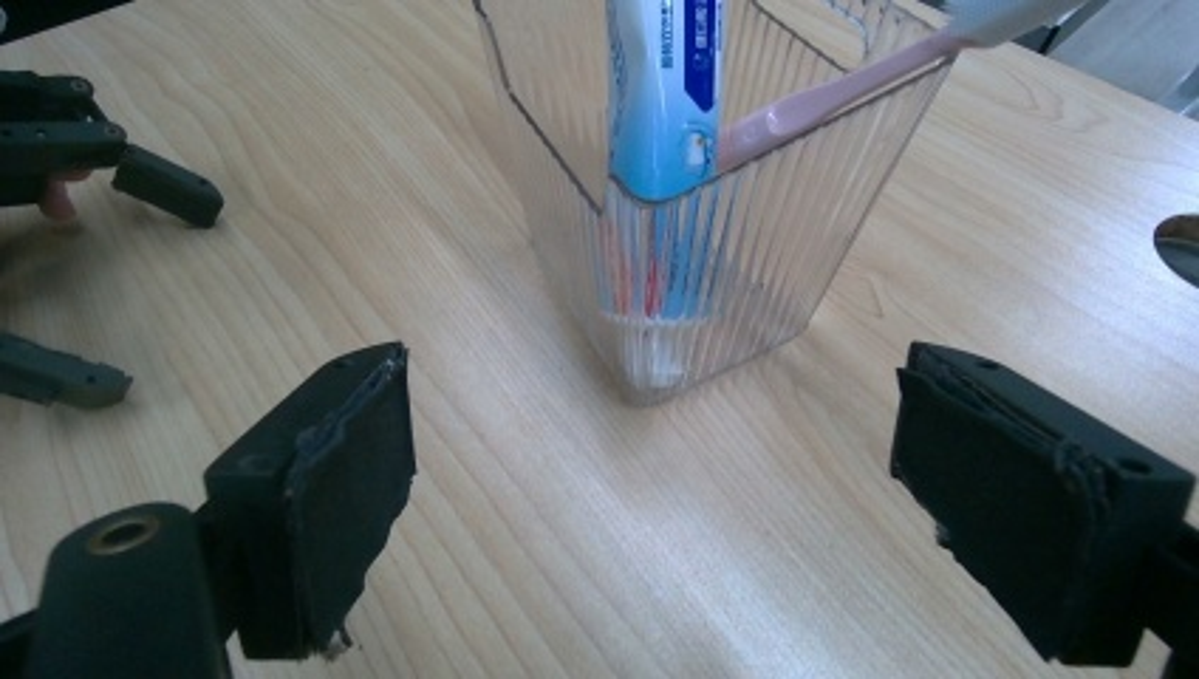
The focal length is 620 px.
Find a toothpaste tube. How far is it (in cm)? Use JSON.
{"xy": [663, 32], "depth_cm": 17.6}
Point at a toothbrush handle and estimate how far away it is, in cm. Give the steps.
Location: (784, 120)
Edge pixels: (718, 153), (951, 36)
Apparent size = √((951 - 718)² + (153 - 36)²) = 261 px
Real size ≈ 7.1 cm
Distance from the camera = focal length × real size / apparent size = 620 × 7.1 / 261 = 16.9 cm
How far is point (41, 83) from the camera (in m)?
0.241
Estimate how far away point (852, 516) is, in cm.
20.0
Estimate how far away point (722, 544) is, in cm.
19.6
